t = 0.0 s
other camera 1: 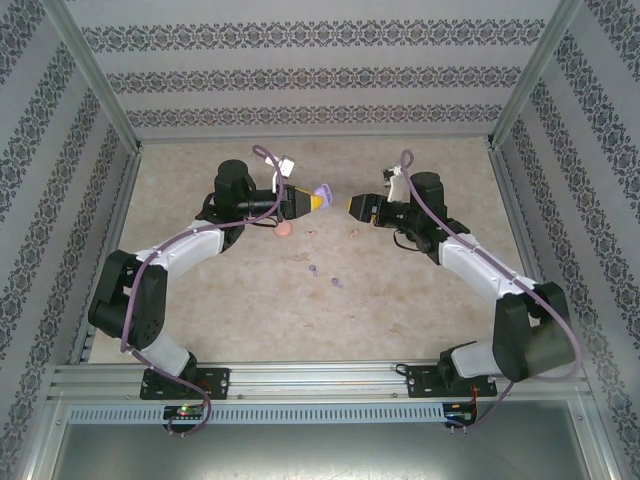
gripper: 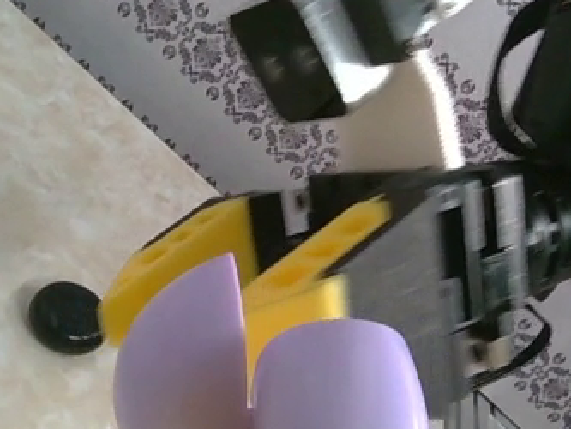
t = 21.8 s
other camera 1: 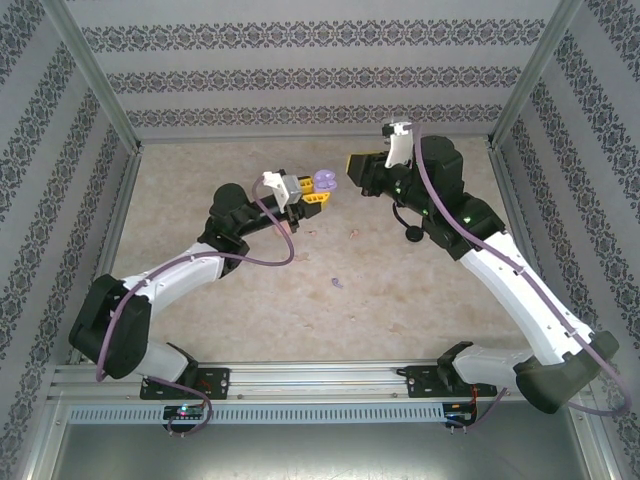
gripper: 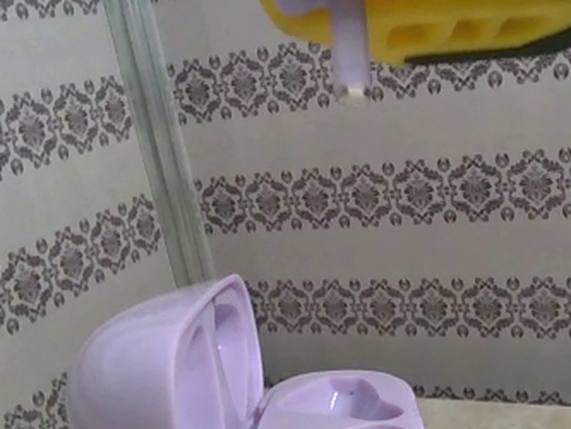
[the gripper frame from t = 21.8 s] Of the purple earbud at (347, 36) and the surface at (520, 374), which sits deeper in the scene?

surface at (520, 374)

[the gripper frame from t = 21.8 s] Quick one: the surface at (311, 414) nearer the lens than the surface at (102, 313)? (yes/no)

Yes.

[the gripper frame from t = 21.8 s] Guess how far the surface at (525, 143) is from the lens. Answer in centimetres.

63.6

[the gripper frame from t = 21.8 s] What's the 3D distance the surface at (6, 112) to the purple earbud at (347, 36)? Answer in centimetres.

59.5

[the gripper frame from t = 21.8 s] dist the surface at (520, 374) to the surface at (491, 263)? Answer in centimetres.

13.3

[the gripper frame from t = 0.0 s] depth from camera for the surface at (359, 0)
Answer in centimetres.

20.1

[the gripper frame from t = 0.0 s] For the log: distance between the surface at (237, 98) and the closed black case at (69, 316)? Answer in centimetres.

36.0

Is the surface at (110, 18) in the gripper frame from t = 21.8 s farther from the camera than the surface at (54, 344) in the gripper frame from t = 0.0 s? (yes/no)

Yes.

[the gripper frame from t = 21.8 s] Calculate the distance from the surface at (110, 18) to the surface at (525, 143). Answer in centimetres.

46.1

